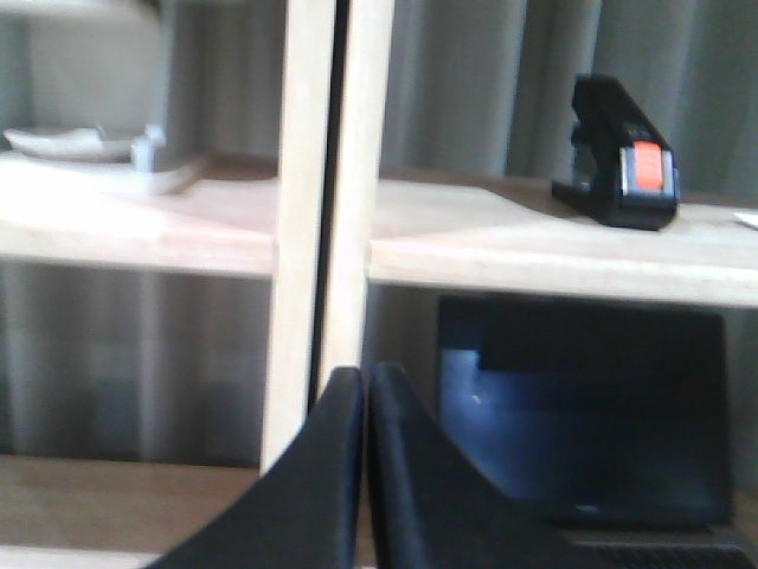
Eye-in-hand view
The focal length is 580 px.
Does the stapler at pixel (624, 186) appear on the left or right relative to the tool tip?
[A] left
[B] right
B

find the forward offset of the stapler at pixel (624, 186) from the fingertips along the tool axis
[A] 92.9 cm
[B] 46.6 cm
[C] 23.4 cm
C

